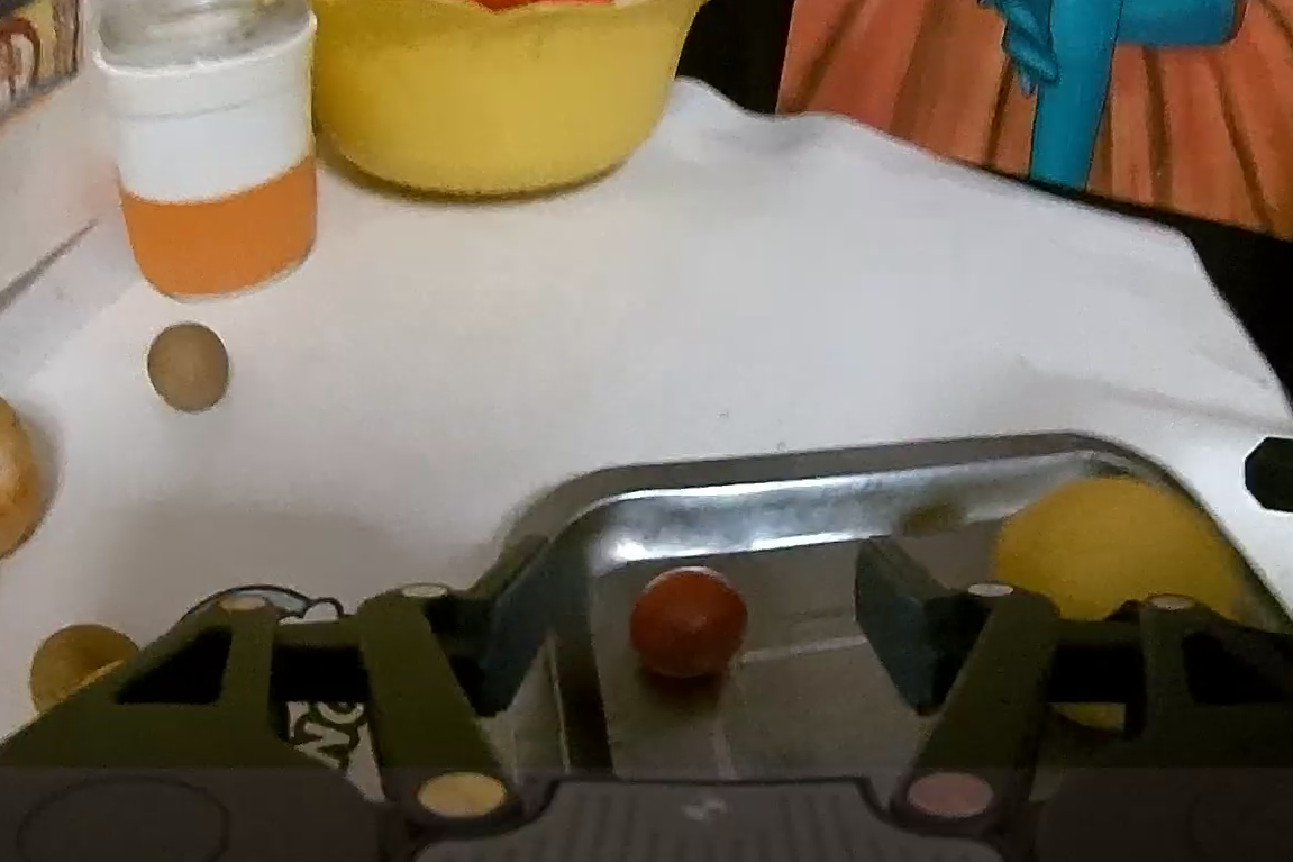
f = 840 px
1. If the small red-brown fruit at (686, 626) drifted to the left in the image, would it gain clearance from the orange-and-white cup at (211, 157)?
No.
2. Poking the small brown ball at (188, 364) so it drifts toward the small red-brown fruit at (686, 626): right or left side, as the camera sees it?
Left.
3. Measuring in pixels up from the bottom edge of the photo, is the small brown ball at (188, 364) at a lesser height than the small red-brown fruit at (686, 626)?
No.
